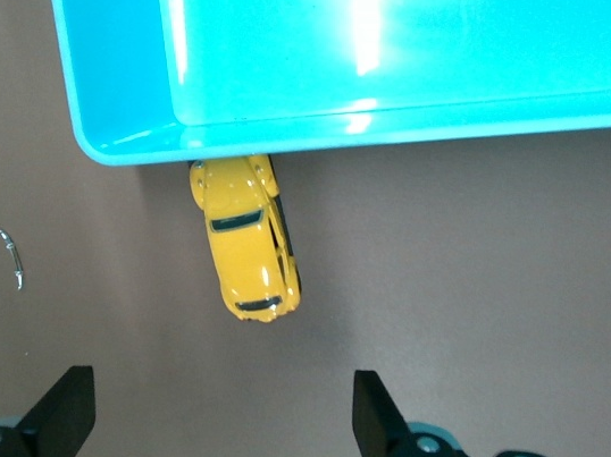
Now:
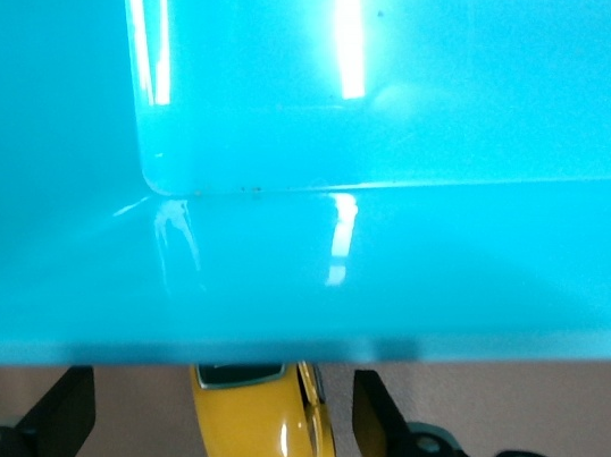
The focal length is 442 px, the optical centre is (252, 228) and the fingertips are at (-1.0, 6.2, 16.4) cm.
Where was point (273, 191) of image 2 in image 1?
[254, 120]
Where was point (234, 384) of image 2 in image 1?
[231, 229]
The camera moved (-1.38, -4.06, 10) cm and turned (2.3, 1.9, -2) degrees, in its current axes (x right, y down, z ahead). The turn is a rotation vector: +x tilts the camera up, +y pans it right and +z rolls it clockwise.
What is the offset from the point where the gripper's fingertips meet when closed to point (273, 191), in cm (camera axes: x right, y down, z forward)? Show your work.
In image 1: (254, 120)
Lens distortion: small
Corrected for the turn = (254, 120) rotated by (-2.3, -1.9, 2) degrees = (243, 138)
Disparity in y = 138 - 191 = -53 px
Pixels from centre = 138 - 228 = -90 px
Depth = (focal length * move down - pixels from centre * move ahead) / disparity = (442 * (-4.06) - (-90) * 10) / (-53) = (-1794.52 - (-900)) / (-53) = -894.52 / (-53) = 16.9 cm
Right of the camera = (x - centre x) * depth / focal length = (273 - 252) * 16.9 / 442 = 0.8 cm
Down from the camera = (y - centre y) * depth / focal length = (191 - 228) * 16.9 / 442 = -1.4 cm
From the fingertips = (right, down, depth) - fingertips = (0.8, -1.4, 16.9) - (-1.0, 6.2, 16.4) = (1.8, -7.6, 0.5) cm
Between the fingers? no
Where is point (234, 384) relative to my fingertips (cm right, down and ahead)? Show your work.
In image 1: (231, 229)
Lens distortion: small
Corrected for the turn = (231, 229) rotated by (-2.3, -1.9, 2) degrees = (216, 246)
Disparity in y = 246 - 384 = -138 px
Pixels from centre = 246 - 228 = 18 px
Depth = (focal length * move down - pixels from centre * move ahead) / disparity = (442 * (-4.06) - 18 * 10) / (-138) = (-1794.52 - 180) / (-138) = -1974.52 / (-138) = 14.3 cm
Right of the camera = (x - centre x) * depth / focal length = (234 - 252) * 14.3 / 442 = -0.6 cm
Down from the camera = (y - centre y) * depth / focal length = (384 - 228) * 14.3 / 442 = 5.0 cm
From the fingertips = (right, down, depth) - fingertips = (-0.6, 5.0, 14.3) - (-1.0, 6.2, 16.4) = (0.4, -1.2, -2.1) cm
Between the fingers? maybe
